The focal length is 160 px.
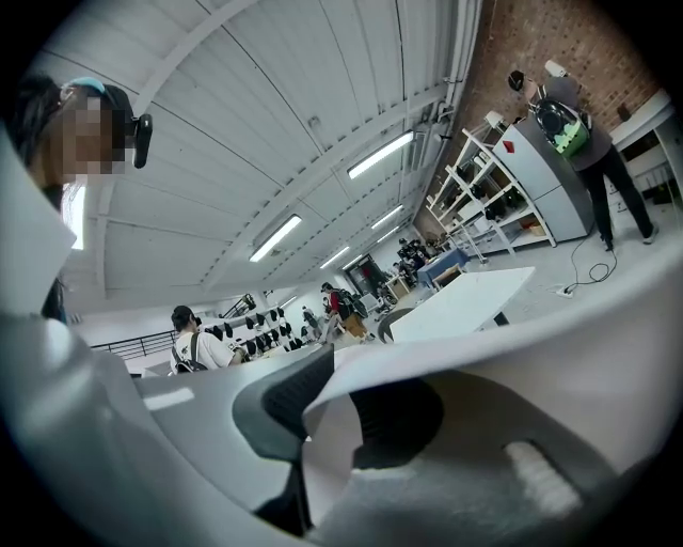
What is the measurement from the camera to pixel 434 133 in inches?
83.98

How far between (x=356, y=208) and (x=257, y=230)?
253.3cm

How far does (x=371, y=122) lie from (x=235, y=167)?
1.821 meters

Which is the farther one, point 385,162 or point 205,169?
point 385,162

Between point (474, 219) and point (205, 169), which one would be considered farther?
point (474, 219)

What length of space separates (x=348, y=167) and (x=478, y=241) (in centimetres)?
297.7

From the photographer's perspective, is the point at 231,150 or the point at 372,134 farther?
the point at 372,134

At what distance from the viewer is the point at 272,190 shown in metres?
2.011

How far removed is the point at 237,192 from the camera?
1692 millimetres

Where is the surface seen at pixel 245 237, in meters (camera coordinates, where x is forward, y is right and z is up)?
(2.259, -1.520, 0.437)

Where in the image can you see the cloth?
[449, 359]

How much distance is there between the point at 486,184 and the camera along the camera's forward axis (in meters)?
2.111

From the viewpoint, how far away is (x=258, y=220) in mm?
2186

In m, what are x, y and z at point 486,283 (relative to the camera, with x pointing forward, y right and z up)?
(0.678, 0.739, -0.093)

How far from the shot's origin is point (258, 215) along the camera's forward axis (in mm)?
2178

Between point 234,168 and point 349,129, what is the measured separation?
1507 millimetres

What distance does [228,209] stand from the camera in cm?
181.2

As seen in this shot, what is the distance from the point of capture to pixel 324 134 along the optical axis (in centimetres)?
165.0
